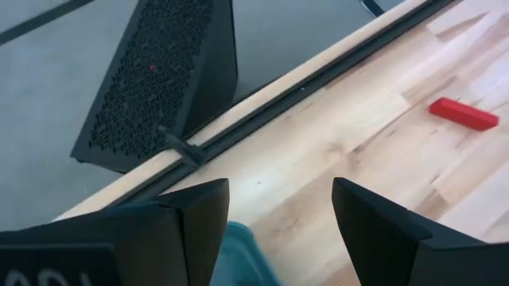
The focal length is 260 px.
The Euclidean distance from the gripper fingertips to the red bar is 35.3 cm.
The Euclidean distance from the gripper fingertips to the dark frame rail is 23.5 cm.
